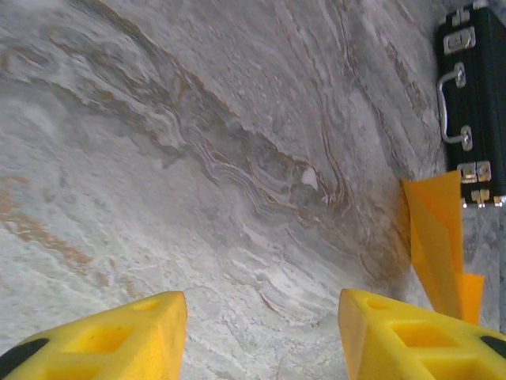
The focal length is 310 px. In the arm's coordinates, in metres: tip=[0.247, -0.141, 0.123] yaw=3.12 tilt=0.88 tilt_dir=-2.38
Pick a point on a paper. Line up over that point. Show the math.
Paper: pixel (435, 229)
Where the gripper would land: (135, 271)
Offset right in the image: about 0.311 m
Offset up in the image: about 0.023 m
Image right, in the arm's axes = (cos(yaw), sin(yaw)) = (cos(3.12), sin(3.12)) = (-1.000, 0.022)
Image up, in the arm's axes = (-sin(yaw), cos(yaw)) = (-0.022, -1.000)
Move = offset right * image right + offset up * image up = 0.311 * (-1.000, 0.022) + 0.023 * (-0.022, -1.000) = (-0.312, -0.016) m
New position = tip + move = (0.247, -0.141) + (-0.312, -0.016) = (-0.065, -0.157) m
Length of the move = sqrt((-0.312)^2 + (-0.016)^2) = 0.312 m
Already lined up (within 0.02 m)? 0.312 >= 0.02, so no
